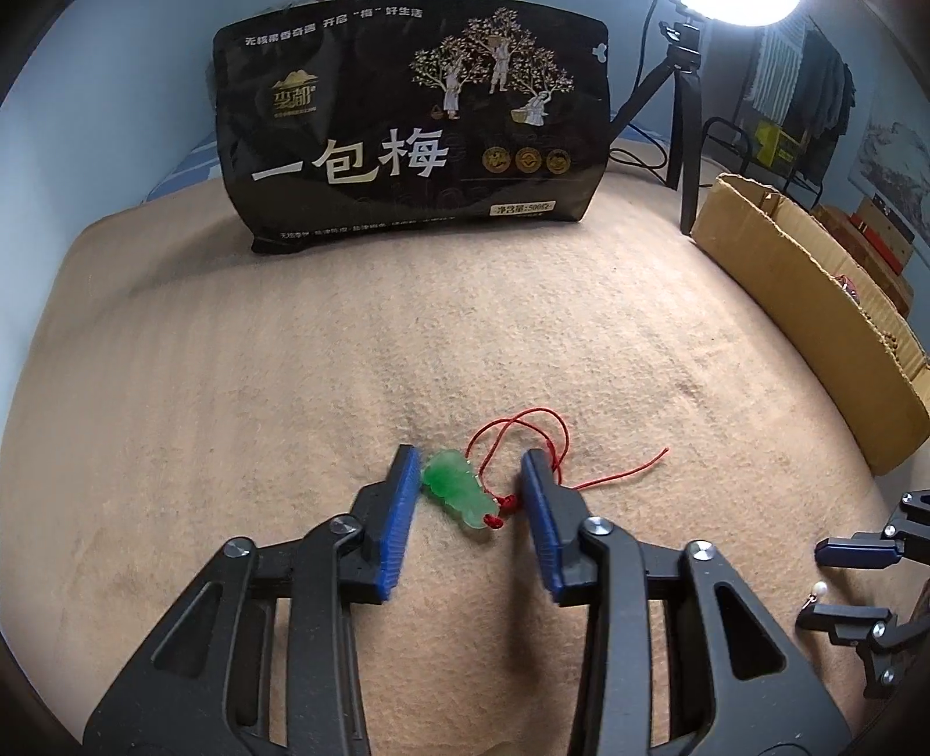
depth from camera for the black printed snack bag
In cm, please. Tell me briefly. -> 16.3 centimeters, roughly.
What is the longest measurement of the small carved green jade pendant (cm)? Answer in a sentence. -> That's around 2.7 centimeters.
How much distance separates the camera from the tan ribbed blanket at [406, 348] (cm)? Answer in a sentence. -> It's roughly 15.0 centimeters from the lens.
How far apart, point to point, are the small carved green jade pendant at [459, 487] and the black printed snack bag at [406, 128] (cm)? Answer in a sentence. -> It's about 18.0 centimeters.
